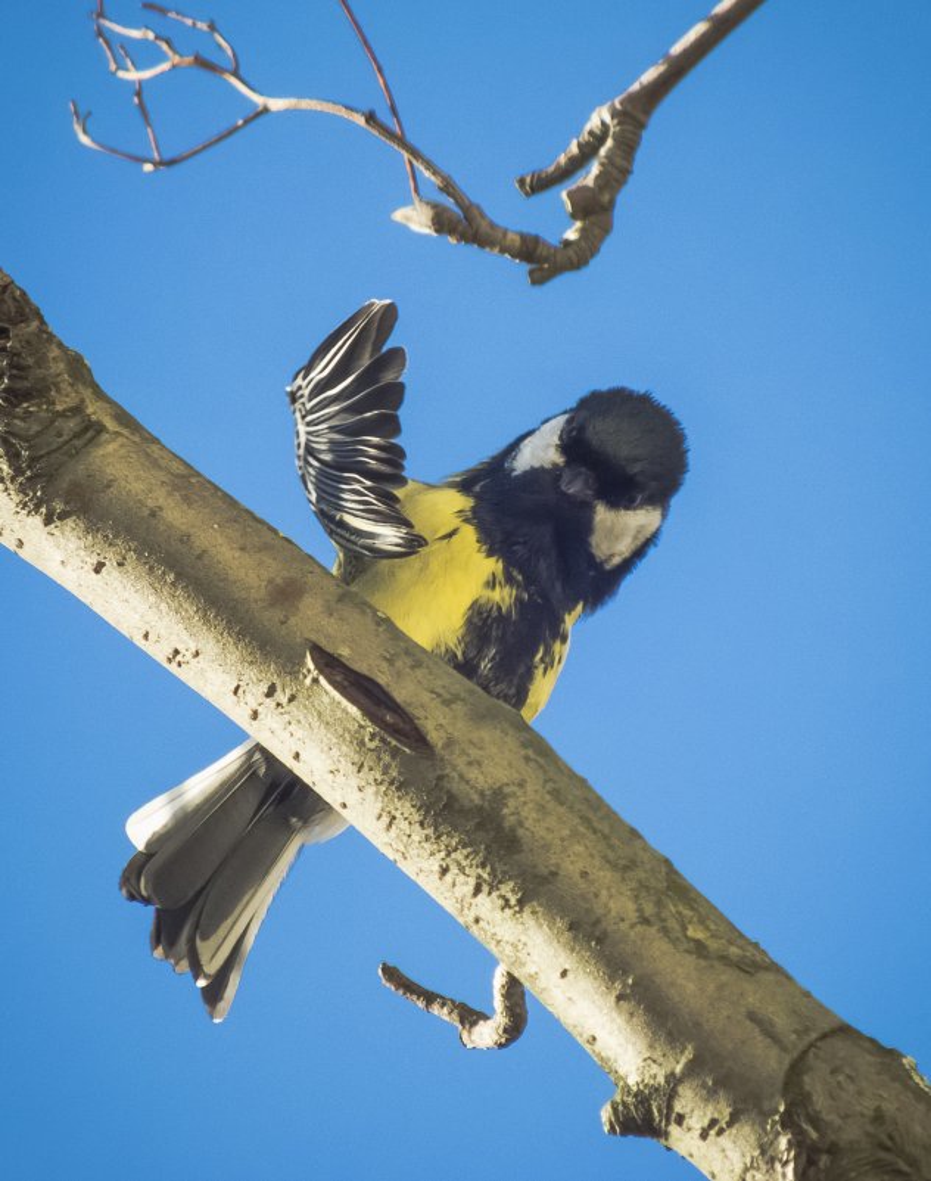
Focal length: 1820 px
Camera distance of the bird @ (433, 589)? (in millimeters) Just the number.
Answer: 340
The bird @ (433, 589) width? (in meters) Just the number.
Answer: 0.064
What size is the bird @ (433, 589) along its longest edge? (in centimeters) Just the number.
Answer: 13.5
